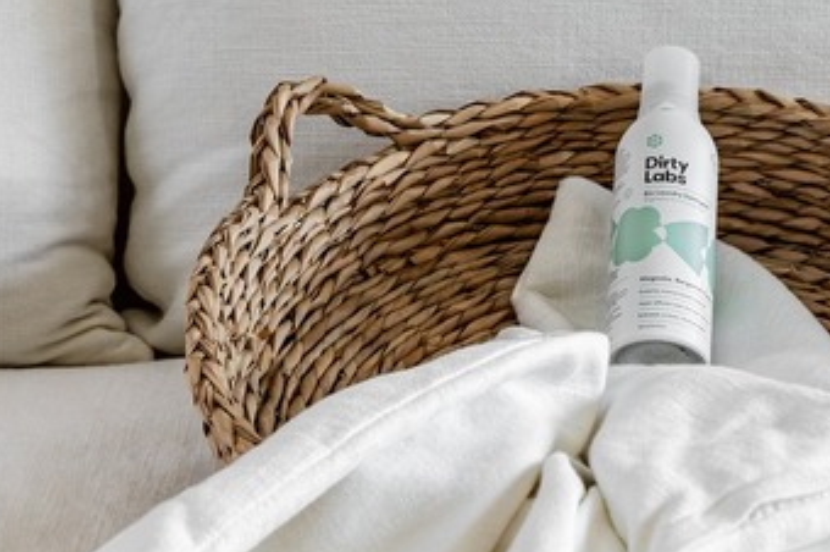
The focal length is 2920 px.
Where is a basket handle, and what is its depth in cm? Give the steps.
Location: (323, 106)
Edge pixels: (252, 152), (423, 118)
Size in pixels = sqrt((423 - 252)**2 + (152 - 118)**2) = 174 px
True size ~ 10.1 cm
Distance = focal length * true size / size in pixels = 2920 * 10.1 / 174 = 169.5 cm
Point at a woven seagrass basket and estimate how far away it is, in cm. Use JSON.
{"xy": [494, 203], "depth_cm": 180.0}
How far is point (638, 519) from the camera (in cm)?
141.1
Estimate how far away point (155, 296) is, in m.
1.891
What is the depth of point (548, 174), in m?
1.801
